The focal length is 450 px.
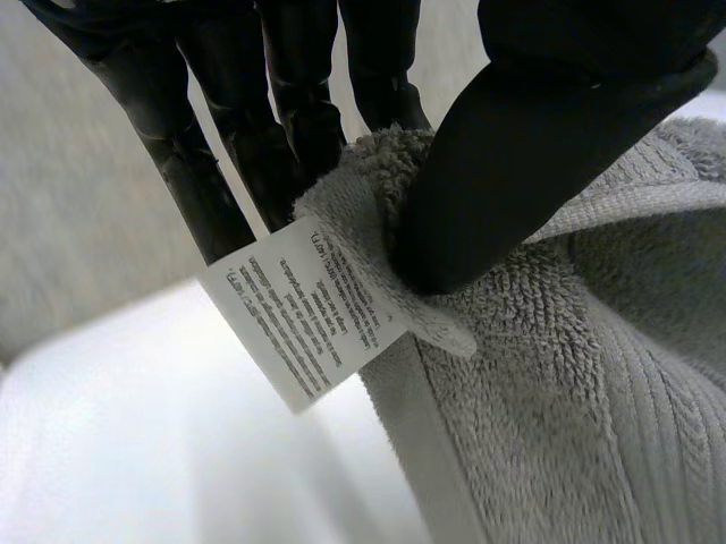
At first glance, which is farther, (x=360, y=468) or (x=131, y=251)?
(x=131, y=251)

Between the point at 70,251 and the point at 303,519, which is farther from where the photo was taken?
the point at 70,251

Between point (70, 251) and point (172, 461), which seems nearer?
point (172, 461)

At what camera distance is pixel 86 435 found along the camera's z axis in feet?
1.421

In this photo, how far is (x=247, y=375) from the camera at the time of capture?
453 mm

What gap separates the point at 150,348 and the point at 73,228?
186mm

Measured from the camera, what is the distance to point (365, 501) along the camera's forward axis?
31.0 cm

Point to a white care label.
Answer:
[307,312]

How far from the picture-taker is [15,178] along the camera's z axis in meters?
0.516

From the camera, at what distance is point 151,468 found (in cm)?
37.9

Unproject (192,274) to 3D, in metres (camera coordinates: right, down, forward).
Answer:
(-0.250, -0.001, 0.647)

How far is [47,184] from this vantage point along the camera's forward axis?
531 mm

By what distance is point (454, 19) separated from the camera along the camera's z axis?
0.654m

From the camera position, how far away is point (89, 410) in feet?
1.524

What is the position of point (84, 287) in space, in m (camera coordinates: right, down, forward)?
(-0.376, 0.015, 0.593)

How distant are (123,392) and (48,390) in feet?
0.386

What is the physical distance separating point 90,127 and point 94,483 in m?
0.397

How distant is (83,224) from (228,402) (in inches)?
12.84
